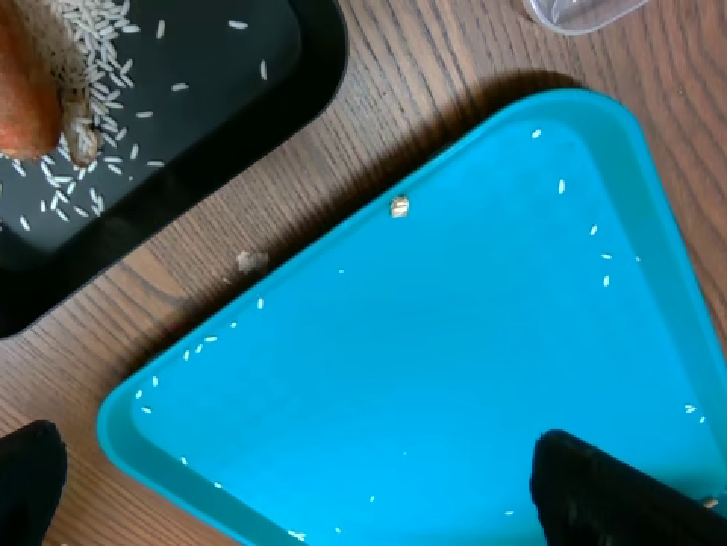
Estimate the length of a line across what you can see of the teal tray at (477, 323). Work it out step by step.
True size ≈ 31.4 cm
Opposite edges: (151, 487), (697, 286)
Size in the image = √((697 − 151)² + (487 − 286)²) = 582 px
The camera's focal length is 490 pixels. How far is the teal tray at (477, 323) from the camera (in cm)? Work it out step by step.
Distance from the camera = focal length × true size ÷ size in the image = 490 × 31.4 ÷ 582 = 26.4 cm
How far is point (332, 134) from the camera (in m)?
0.208
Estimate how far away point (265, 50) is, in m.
0.185
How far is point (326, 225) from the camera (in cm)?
22.9
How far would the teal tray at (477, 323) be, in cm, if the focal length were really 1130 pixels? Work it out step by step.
Distance from the camera = focal length × true size ÷ size in the image = 1130 × 31.4 ÷ 582 = 61.0 cm
